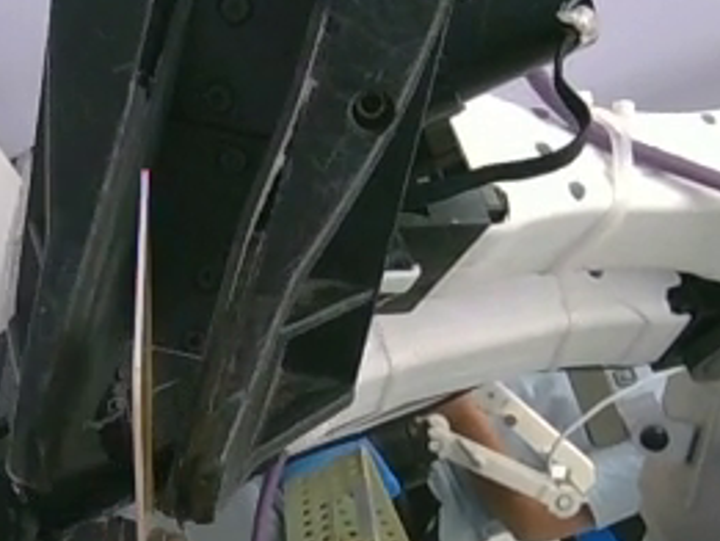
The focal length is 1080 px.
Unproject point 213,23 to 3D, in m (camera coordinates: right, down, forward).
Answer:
(-0.027, -0.045, 0.200)

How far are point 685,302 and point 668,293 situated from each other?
10mm

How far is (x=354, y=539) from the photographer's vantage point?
902mm

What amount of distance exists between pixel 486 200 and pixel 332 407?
0.467 feet

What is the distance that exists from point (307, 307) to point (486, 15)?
9.8 centimetres

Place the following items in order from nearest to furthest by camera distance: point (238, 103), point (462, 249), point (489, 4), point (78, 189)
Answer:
point (78, 189) → point (238, 103) → point (489, 4) → point (462, 249)

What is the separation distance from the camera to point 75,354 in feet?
0.547

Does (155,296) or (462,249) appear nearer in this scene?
(155,296)

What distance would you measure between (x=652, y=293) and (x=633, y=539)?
3.016m

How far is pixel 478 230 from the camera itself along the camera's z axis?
35.4cm

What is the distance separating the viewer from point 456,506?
6.110 ft

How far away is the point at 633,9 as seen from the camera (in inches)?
30.58

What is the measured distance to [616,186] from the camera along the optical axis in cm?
39.6

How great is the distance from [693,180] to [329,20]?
0.256m

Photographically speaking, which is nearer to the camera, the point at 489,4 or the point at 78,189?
the point at 78,189

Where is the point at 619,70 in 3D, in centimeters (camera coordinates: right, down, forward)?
(17.3, -13.4, 80.0)

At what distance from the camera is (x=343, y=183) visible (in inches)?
7.42

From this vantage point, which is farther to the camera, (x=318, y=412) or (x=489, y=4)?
(x=489, y=4)

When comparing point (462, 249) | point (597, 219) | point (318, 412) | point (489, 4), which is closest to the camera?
point (318, 412)

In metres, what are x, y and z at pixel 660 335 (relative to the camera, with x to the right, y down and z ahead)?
(0.125, 0.029, 0.481)

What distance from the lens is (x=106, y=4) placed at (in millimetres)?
189

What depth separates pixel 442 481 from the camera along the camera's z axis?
1847 mm

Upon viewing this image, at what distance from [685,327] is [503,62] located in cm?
24.3
